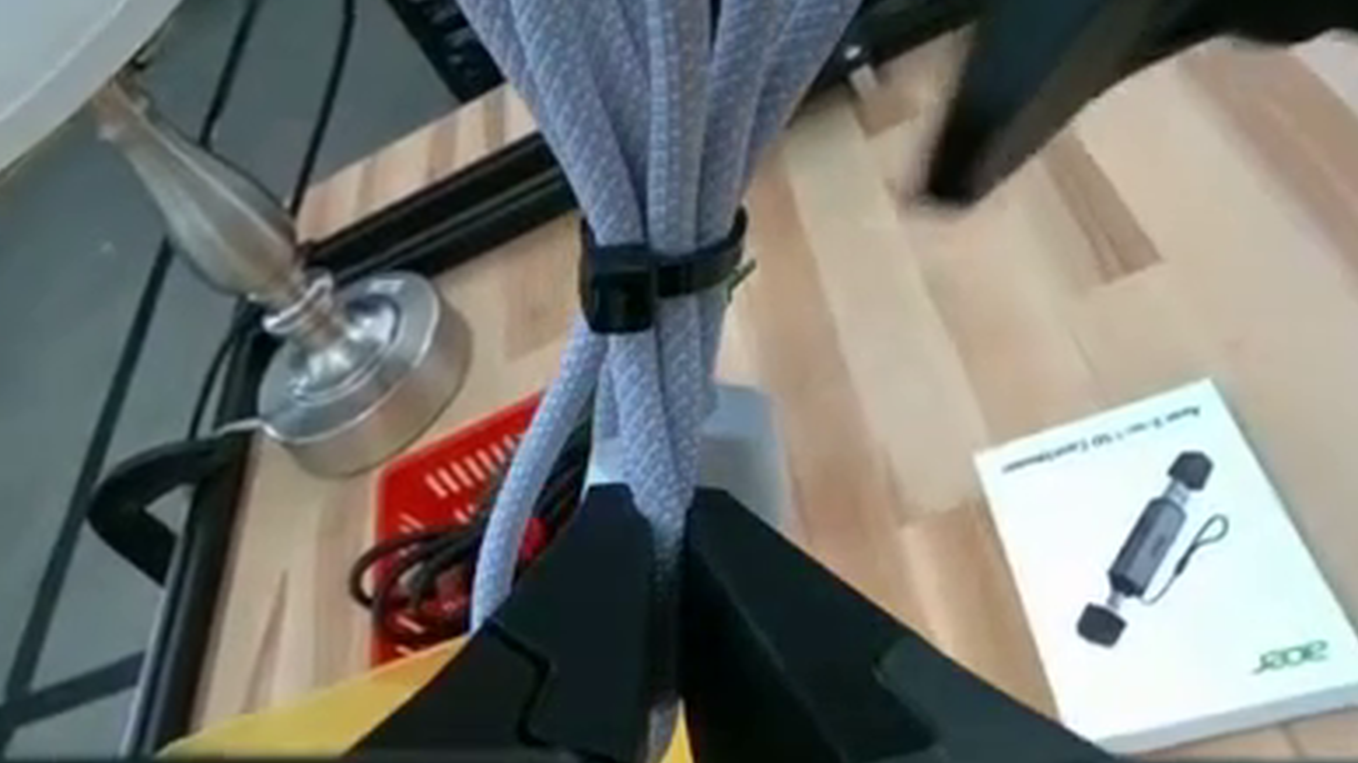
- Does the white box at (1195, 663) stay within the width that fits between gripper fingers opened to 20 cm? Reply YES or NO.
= YES
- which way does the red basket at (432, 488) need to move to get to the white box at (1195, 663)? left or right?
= right
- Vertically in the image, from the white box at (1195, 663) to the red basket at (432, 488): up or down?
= up
